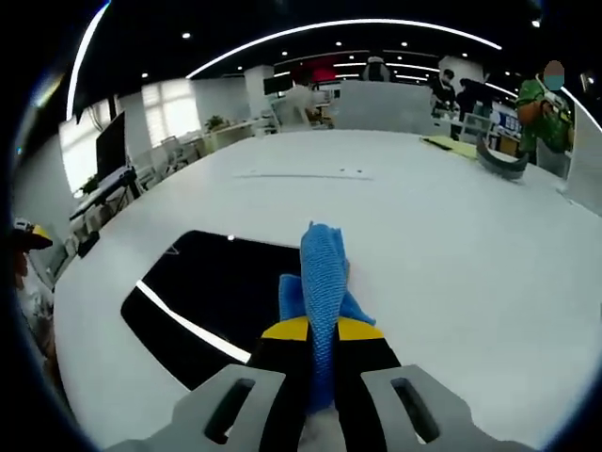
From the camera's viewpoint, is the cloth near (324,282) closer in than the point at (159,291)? Yes
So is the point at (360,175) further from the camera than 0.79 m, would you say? No
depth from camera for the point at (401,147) 0.506 m.
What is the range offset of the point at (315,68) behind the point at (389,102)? 1.357 m more distance.
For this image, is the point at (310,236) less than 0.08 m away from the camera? No
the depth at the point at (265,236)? Roughly 0.223 m.
